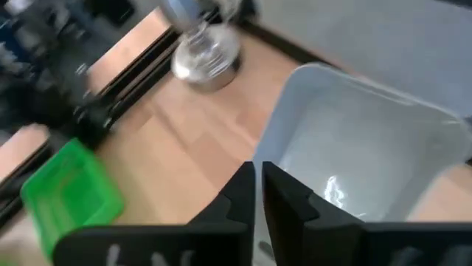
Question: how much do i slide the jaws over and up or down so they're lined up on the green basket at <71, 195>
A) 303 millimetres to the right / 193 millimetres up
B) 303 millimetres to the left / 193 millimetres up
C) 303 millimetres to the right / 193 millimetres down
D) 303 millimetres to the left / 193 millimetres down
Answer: D)

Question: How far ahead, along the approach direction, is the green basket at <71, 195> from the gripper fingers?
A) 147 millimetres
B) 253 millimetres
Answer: B)

